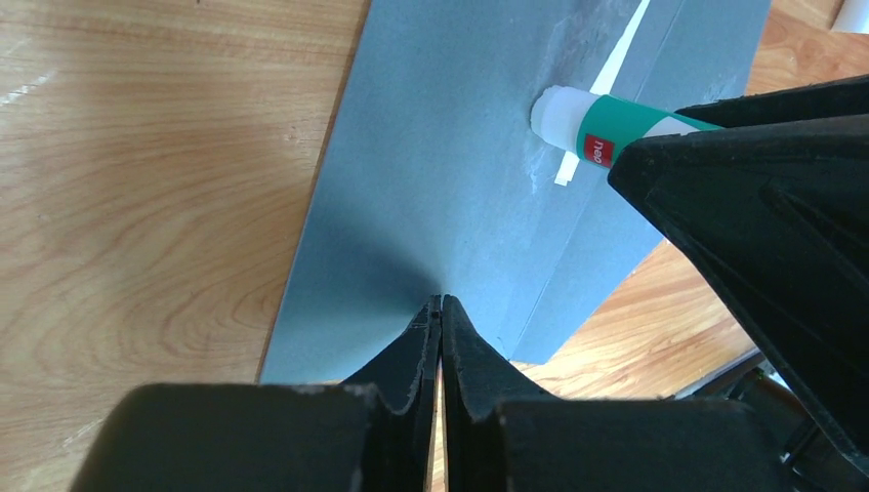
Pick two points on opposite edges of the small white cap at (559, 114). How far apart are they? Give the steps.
True size ~ 1.7 cm
Edge pixels: (548, 142), (571, 87)
Size in the image = sqrt((571 - 548)**2 + (142 - 87)**2) = 60 px
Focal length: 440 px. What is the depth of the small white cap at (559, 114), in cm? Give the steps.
Distance from the camera = focal length * true size / size in the image = 440 * 1.7 / 60 = 12.5 cm
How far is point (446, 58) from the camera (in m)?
0.11
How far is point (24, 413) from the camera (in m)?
0.10
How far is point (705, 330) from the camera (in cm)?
34.2
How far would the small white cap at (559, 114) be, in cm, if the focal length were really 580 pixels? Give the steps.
Distance from the camera = focal length * true size / size in the image = 580 * 1.7 / 60 = 16.4 cm
